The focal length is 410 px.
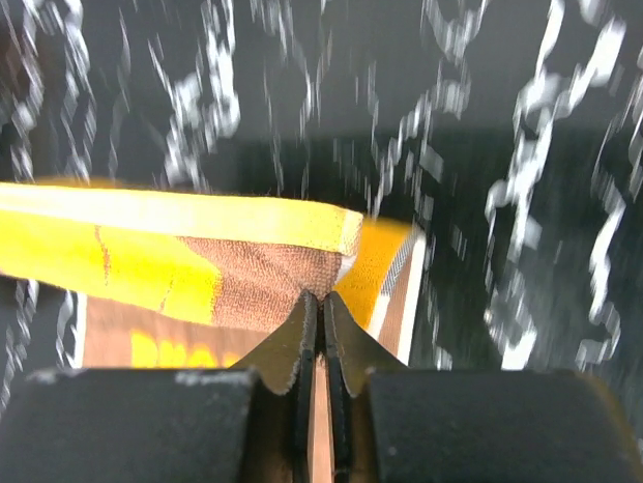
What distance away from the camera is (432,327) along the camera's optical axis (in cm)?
22.7

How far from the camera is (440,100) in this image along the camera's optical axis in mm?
225

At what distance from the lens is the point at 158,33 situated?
0.952 feet

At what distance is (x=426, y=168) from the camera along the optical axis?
0.23 meters

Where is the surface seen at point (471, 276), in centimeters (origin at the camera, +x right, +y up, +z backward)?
(8.2, -1.9, -22.0)

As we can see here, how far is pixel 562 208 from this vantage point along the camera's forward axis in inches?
8.07

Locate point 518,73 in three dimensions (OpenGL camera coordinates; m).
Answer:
(0.103, 0.088, -0.211)

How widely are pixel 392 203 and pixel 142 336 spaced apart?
19.6 centimetres

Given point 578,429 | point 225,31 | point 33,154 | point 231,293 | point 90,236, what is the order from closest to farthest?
point 578,429, point 231,293, point 90,236, point 225,31, point 33,154

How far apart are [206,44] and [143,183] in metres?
0.11

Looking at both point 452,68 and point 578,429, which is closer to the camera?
point 578,429

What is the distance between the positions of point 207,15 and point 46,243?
0.18 m

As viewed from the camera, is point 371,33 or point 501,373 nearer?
point 501,373

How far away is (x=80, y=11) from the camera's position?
1.035ft

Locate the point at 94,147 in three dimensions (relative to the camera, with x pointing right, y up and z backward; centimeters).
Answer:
(-17.4, 7.2, -31.2)

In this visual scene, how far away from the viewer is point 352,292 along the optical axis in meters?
0.20

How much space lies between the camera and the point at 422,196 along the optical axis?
0.750ft

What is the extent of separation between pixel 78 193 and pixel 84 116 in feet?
0.58

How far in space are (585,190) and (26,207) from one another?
271mm

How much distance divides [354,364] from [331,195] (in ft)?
0.57

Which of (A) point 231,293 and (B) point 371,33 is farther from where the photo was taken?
(B) point 371,33

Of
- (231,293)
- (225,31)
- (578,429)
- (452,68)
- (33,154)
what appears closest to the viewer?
(578,429)

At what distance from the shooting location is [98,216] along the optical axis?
173 millimetres
